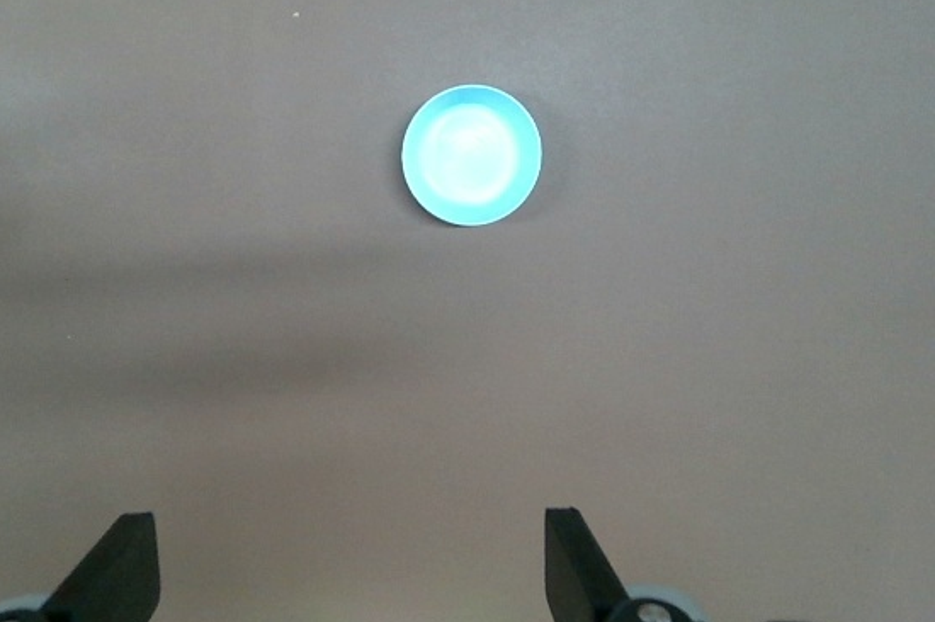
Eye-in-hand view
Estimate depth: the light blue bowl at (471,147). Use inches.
It's about 23.7 inches away.

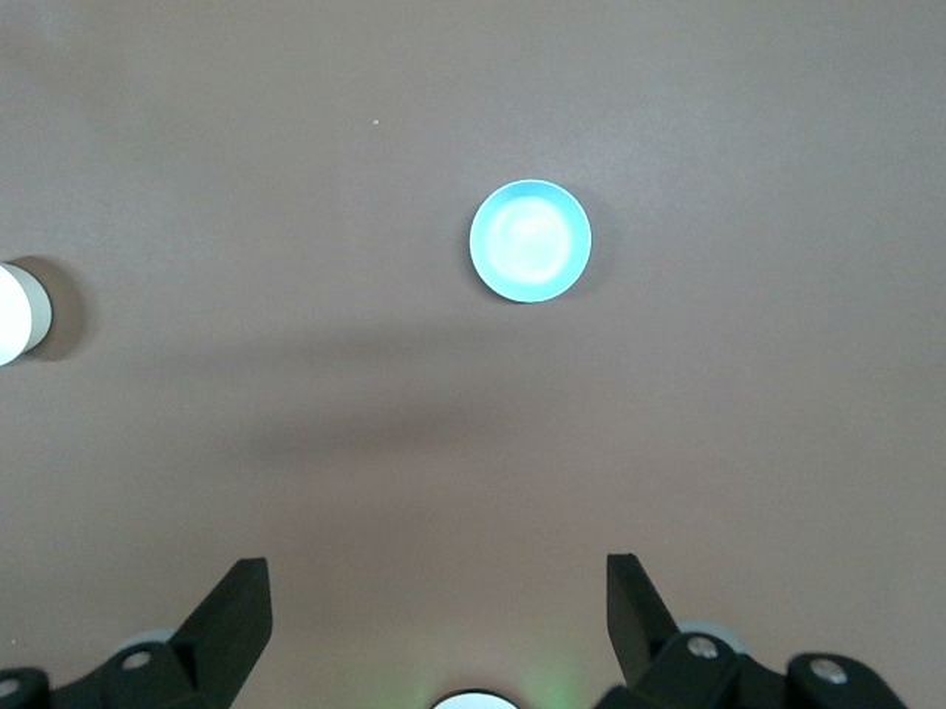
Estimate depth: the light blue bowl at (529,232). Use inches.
It's about 23.7 inches away.

